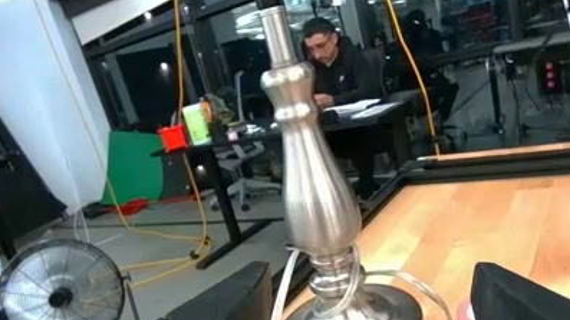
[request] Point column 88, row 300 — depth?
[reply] 2.3 m
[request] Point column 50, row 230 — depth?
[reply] 4.7 m
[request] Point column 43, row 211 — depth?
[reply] 4.8 m
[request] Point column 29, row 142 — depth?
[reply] 4.7 m
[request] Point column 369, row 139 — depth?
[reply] 2.5 m
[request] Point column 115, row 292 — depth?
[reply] 2.3 m
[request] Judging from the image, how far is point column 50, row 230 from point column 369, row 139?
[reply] 3.6 m
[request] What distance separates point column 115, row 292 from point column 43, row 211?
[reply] 2.9 m
